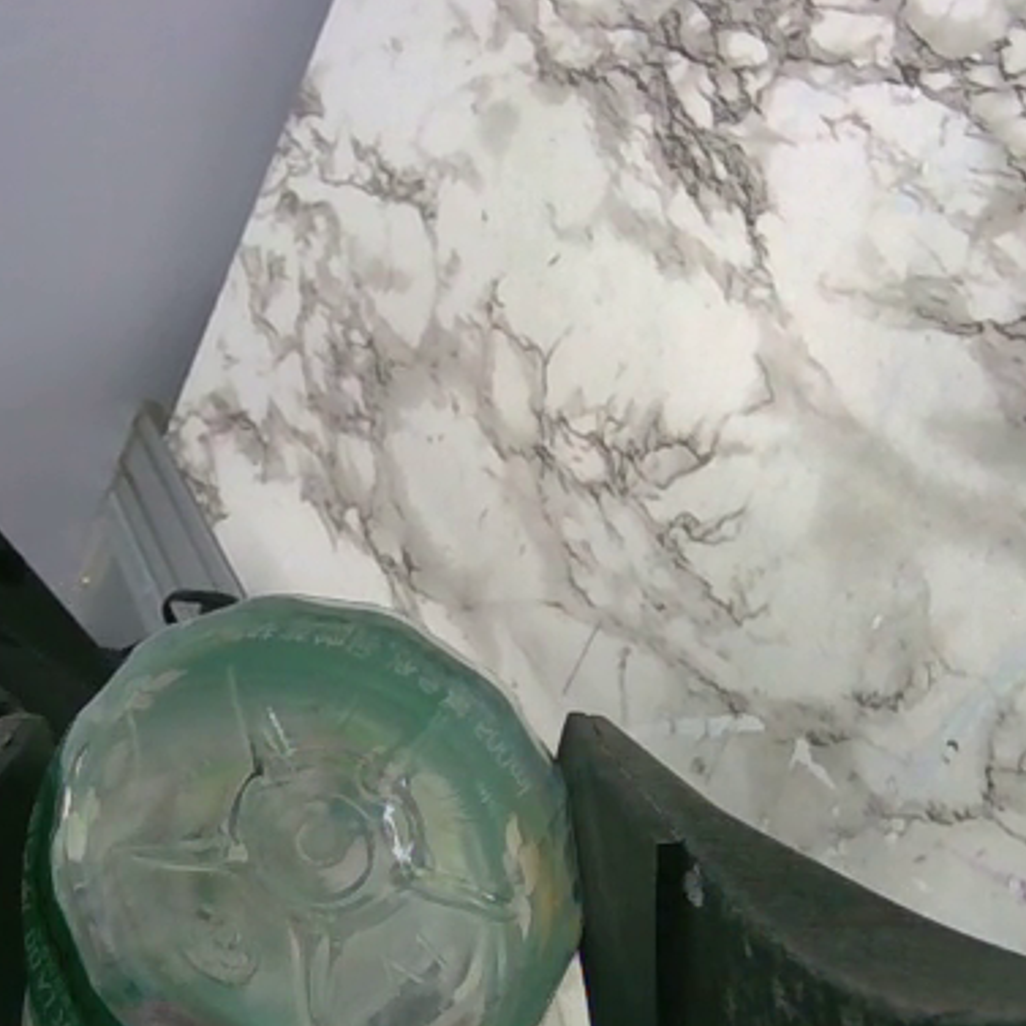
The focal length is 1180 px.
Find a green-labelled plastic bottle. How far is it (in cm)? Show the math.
Location: (306, 921)
Endpoints: (26, 905), (575, 942)
Size in pixels = √((575 − 26)² + (942 − 905)²) = 550 px
Real size ≈ 5.8 cm
Distance from the camera = focal length × real size / size in pixels = 1180 × 5.8 / 550 = 12.4 cm
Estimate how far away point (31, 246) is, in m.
0.697
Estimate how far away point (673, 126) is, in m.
0.412
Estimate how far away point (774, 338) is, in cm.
36.7
